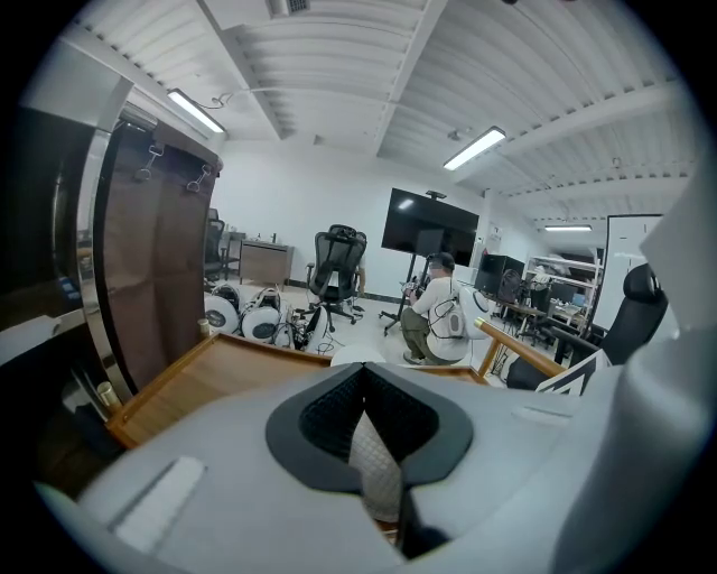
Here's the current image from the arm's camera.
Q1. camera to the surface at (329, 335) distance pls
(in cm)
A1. 169.0 cm

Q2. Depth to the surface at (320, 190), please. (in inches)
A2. 110.4 in

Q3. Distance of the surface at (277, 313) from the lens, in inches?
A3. 46.3 in

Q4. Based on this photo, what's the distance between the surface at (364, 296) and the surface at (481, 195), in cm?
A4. 357.2 cm

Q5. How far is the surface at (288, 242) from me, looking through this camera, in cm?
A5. 287.1 cm

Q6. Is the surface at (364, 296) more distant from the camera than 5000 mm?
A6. no

